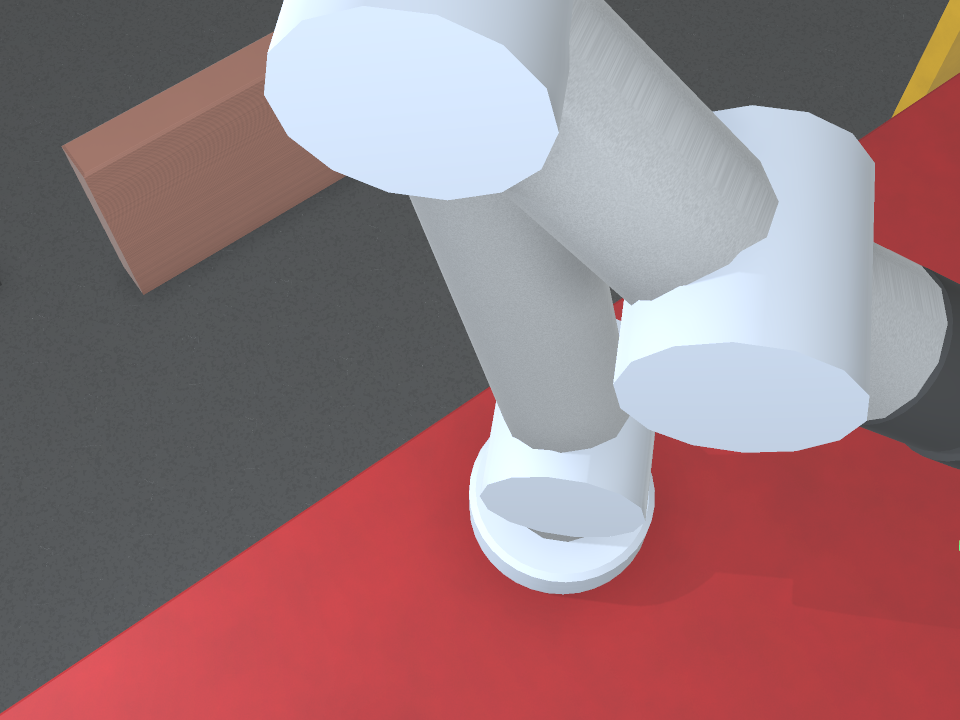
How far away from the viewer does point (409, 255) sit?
195.2 centimetres

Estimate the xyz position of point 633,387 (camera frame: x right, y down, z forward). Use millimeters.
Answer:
(54, 10, 425)

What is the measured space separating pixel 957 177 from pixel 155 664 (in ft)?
2.160

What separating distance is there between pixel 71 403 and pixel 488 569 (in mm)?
1247

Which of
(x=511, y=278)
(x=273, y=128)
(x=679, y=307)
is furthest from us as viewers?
(x=273, y=128)

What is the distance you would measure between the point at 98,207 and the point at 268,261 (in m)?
0.322

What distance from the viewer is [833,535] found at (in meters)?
0.770

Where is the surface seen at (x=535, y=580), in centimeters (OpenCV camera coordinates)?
(3.4, 13.4, 73.2)

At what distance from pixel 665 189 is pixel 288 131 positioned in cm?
12.0

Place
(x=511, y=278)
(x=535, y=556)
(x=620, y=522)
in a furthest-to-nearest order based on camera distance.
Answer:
(x=535, y=556) → (x=620, y=522) → (x=511, y=278)

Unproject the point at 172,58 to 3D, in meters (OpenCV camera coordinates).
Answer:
(-0.545, -0.534, 2.132)

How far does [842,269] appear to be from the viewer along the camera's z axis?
404 millimetres

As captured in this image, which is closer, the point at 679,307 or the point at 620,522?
the point at 679,307

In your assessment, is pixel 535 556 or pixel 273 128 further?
pixel 273 128

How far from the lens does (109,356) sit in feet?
6.137

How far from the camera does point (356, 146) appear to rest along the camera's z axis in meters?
0.374

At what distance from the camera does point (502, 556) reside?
28.77 inches

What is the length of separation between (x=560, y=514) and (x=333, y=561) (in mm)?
184

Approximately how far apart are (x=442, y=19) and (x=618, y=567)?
0.480 meters

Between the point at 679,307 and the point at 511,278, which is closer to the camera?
the point at 679,307

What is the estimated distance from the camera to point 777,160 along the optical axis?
415 mm

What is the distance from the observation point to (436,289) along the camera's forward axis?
6.313ft

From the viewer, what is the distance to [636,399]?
43.4 centimetres
